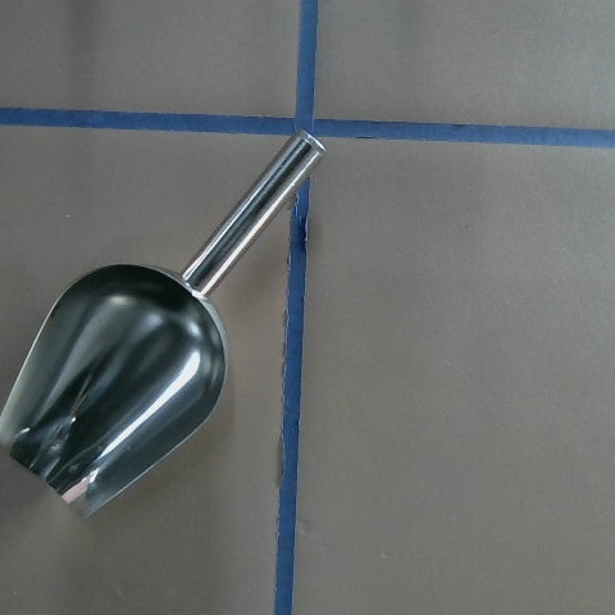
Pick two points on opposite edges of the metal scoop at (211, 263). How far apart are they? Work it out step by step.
Real size ≈ 22.9 cm
Endpoints: (36, 473), (315, 140)
Size in pixels = √((315 - 36)² + (473 - 140)²) = 434 px
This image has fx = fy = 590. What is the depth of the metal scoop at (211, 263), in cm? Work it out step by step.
Depth = focal length · real size / size in pixels = 590 · 22.9 / 434 = 31.1 cm
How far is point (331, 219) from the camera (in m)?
0.35
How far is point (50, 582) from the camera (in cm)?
34.8
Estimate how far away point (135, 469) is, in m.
0.32
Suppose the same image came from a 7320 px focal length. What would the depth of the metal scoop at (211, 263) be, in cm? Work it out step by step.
Depth = focal length · real size / size in pixels = 7320 · 22.9 / 434 = 386.2 cm
